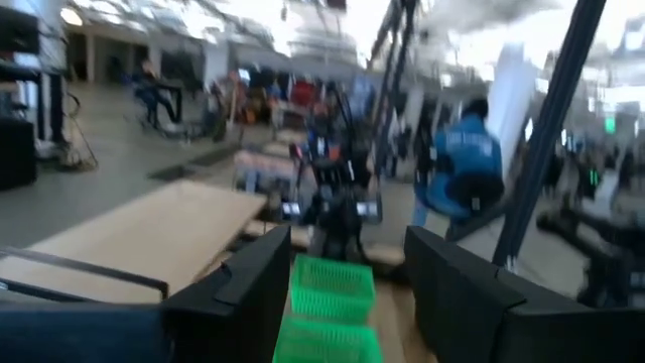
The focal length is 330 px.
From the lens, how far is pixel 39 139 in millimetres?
3578

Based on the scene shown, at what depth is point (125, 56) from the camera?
460.4 cm

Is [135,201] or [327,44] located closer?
[135,201]

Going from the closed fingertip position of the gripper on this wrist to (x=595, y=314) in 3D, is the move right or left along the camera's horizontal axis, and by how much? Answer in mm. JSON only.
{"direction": "right", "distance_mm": 25}

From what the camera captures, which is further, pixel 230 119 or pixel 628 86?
pixel 230 119

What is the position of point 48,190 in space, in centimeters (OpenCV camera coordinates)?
(-260.3, 5.2, 304.5)

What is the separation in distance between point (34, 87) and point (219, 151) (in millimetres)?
2013

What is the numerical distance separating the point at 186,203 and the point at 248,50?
4173 millimetres

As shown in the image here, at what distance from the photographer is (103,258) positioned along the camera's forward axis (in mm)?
372

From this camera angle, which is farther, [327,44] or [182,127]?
[182,127]

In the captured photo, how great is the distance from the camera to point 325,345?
47.3 cm

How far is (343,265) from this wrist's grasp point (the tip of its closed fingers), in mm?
559

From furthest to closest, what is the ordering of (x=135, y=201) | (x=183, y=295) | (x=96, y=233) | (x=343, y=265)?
(x=343, y=265) > (x=135, y=201) > (x=96, y=233) > (x=183, y=295)

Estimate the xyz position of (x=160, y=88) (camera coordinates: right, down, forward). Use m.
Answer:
(-2.359, -1.386, 4.664)

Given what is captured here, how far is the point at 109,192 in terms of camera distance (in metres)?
3.177

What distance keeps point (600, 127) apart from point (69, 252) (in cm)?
362.0

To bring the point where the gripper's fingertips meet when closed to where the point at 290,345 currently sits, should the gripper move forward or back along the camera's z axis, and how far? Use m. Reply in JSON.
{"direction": "forward", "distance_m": 0.361}

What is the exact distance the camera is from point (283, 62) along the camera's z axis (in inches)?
165.94

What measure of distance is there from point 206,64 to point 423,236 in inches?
194.48

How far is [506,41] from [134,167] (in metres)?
4.282

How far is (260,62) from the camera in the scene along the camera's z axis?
14.036ft

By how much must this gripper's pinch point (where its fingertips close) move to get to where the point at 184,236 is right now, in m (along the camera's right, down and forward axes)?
(-0.208, 0.054, 0.350)

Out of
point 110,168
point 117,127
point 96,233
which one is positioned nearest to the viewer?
point 96,233

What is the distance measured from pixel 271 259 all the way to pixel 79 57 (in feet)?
20.054

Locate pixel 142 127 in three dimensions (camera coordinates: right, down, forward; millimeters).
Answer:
(-2993, -937, 5328)

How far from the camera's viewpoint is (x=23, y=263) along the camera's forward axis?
33.9 cm

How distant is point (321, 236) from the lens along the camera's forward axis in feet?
2.733
